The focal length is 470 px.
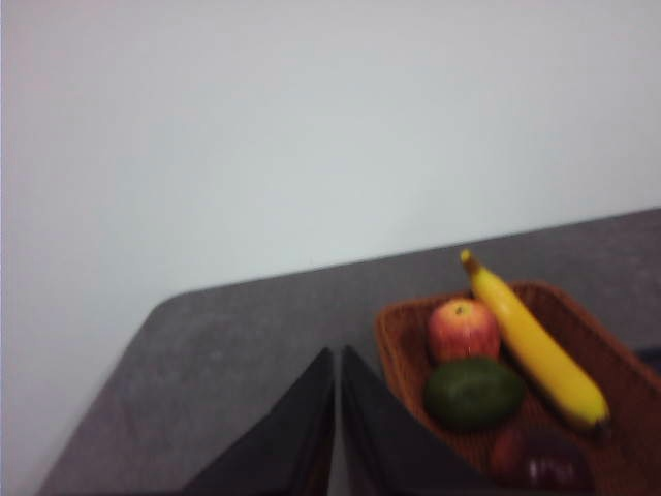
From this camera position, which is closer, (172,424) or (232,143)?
(172,424)

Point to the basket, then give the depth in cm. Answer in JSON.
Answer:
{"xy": [620, 352], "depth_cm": 37.7}

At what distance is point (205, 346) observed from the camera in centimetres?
61.2

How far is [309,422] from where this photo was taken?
85mm

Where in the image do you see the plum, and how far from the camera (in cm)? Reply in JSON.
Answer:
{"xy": [542, 461], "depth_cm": 29.5}

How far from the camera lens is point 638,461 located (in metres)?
0.336

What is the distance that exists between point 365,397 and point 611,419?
35.9 cm

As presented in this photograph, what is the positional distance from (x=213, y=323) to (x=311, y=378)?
59.6cm

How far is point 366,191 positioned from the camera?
736 millimetres

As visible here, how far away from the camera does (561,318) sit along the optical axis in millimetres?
454

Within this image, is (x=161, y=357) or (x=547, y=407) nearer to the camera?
(x=547, y=407)

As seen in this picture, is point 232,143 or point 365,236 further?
point 365,236

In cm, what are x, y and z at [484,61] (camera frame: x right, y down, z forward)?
(21.0, -26.8, 67.6)

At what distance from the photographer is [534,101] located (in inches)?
27.67

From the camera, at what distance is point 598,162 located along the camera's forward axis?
29.43 inches

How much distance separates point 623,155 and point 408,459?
824 millimetres

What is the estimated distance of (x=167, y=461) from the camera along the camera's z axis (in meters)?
0.434

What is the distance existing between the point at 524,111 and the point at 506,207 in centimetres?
15.1

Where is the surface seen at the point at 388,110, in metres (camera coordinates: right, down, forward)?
(0.074, -0.204, 0.690)
